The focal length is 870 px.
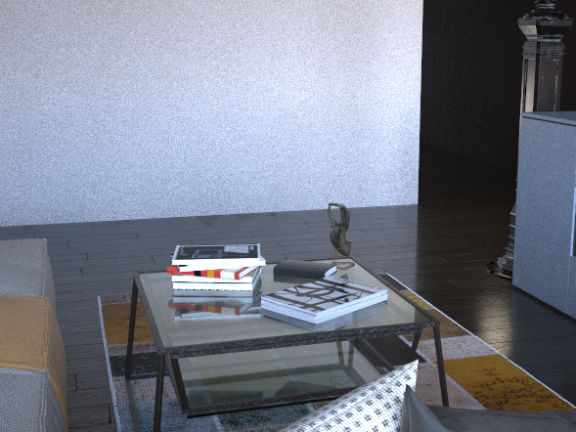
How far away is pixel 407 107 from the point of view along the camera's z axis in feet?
19.9

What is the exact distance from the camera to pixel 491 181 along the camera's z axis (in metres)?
7.21

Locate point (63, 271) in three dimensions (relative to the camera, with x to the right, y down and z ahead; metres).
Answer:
(-1.13, 0.28, 4.48)

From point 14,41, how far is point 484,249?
305 centimetres

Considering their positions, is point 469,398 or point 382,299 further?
point 469,398

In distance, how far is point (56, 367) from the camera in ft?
7.71

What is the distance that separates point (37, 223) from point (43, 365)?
3.52 meters

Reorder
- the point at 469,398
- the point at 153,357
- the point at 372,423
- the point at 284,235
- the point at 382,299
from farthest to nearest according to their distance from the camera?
the point at 284,235 → the point at 153,357 → the point at 469,398 → the point at 382,299 → the point at 372,423

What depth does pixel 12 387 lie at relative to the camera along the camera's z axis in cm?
203

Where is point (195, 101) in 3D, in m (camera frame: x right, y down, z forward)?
(-0.59, -0.74, 5.69)

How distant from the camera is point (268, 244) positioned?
501cm

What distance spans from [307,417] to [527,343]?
97.9 inches

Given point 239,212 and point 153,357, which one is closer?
point 153,357

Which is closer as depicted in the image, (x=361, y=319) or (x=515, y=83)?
(x=361, y=319)

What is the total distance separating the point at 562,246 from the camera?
143 inches

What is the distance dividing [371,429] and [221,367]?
5.37 feet

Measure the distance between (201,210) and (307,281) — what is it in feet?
10.4

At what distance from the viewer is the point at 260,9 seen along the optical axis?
567cm

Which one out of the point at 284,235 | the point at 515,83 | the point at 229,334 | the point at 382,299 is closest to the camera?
the point at 229,334

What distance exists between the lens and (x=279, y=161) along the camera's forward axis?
5.90 m

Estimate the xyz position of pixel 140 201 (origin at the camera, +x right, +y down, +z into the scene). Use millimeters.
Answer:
(-952, -90, 5730)

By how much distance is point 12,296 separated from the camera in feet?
9.05

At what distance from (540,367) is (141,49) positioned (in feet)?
11.3
